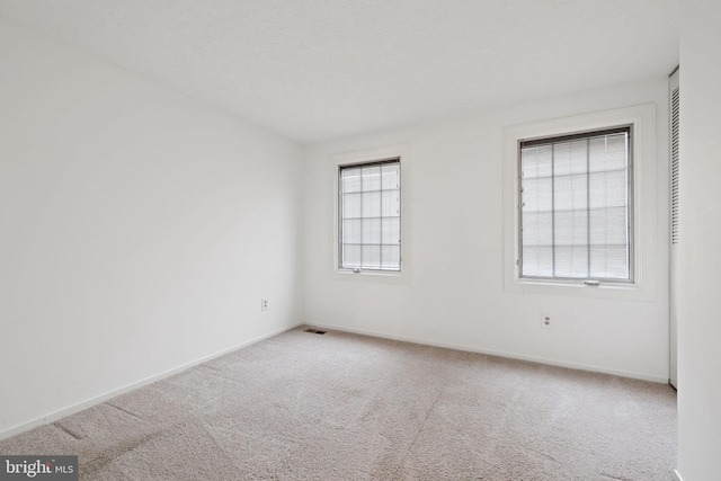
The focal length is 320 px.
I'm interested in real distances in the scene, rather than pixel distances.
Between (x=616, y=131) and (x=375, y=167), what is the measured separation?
240 cm

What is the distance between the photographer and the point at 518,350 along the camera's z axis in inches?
122

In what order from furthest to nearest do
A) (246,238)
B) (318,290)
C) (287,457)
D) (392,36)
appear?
(318,290), (246,238), (392,36), (287,457)

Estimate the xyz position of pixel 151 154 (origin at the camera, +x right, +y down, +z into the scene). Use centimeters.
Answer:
(-172, -71, 262)

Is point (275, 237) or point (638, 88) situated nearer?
point (638, 88)

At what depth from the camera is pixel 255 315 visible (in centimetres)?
363

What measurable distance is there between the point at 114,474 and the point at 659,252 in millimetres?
3961

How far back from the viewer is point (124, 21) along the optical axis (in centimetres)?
195

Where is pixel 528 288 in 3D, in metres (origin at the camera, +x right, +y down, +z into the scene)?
(1.62, 0.47, 3.06)

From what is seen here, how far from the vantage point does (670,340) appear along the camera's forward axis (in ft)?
8.41

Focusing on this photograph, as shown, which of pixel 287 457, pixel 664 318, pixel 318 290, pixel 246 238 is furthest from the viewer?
pixel 318 290

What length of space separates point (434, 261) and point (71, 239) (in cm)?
310

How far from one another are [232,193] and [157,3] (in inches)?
70.0

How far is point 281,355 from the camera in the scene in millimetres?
3213

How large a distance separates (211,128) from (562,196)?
3458 mm

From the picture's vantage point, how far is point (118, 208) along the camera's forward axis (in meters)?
2.40

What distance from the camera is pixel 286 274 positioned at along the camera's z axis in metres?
4.11

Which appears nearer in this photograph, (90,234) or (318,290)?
(90,234)

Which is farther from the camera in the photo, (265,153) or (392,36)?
(265,153)

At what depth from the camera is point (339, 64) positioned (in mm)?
2422

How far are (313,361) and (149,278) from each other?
161 cm

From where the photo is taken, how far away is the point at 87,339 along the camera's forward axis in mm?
2236

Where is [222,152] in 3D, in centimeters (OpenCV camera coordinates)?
(-141, -89, 324)
